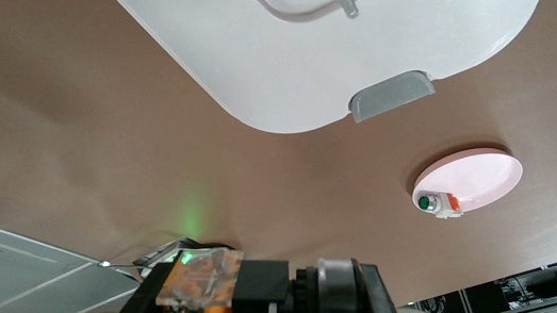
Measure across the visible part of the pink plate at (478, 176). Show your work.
Real size ≈ 17.9 cm
Opposite edges: (414, 198), (520, 163)
Apparent size = √((520 - 414)² + (198 - 163)²) = 112 px
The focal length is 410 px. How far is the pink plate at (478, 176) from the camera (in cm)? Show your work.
Distance = focal length × real size / apparent size = 410 × 17.9 / 112 = 65.5 cm
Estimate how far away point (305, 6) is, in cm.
25.6
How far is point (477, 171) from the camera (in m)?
0.678
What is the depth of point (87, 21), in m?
0.411
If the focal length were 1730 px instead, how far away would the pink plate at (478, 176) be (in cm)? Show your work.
Distance = focal length × real size / apparent size = 1730 × 17.9 / 112 = 276.5 cm
